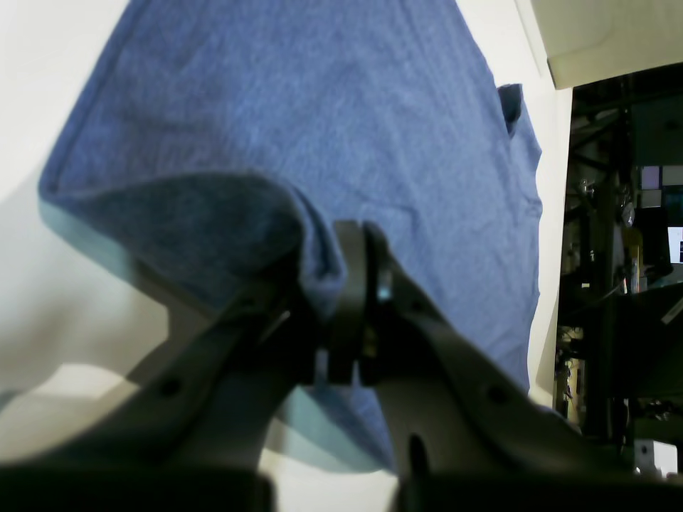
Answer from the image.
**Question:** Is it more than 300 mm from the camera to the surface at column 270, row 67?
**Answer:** no

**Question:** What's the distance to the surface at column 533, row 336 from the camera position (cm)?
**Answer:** About 67.2 cm.

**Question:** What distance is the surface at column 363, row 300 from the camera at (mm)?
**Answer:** 94 mm or so.

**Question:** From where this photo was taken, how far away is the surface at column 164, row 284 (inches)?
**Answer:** Its depth is about 7.5 in.

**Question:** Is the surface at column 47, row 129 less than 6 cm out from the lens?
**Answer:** no

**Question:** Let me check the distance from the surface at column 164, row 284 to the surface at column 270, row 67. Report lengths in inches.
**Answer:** About 5.7 in apart.

